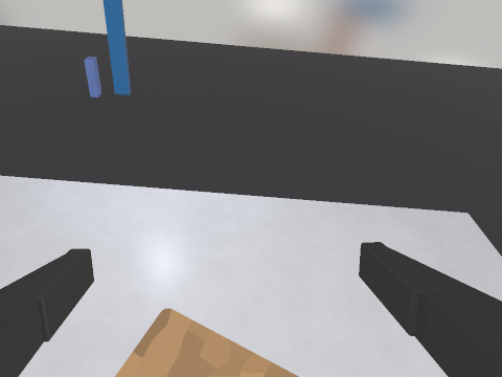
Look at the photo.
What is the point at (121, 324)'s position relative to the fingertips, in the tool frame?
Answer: The end effector reaches the point at (121, 324) with its fingertips after moving 12.8 cm left, 20.6 cm down and 26.0 cm forward.
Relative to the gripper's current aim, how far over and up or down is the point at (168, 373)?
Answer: Depth aside, aligning with the point at (168, 373) needs a move of 6.1 cm left and 23.6 cm down.
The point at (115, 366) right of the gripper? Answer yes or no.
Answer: no
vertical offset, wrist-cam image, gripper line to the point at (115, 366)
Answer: In the wrist camera image, the vertical offset of the point at (115, 366) from the gripper's pointing line is 23.0 cm down.
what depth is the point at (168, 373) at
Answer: The camera sees the point at (168, 373) at a depth of 39.0 cm.
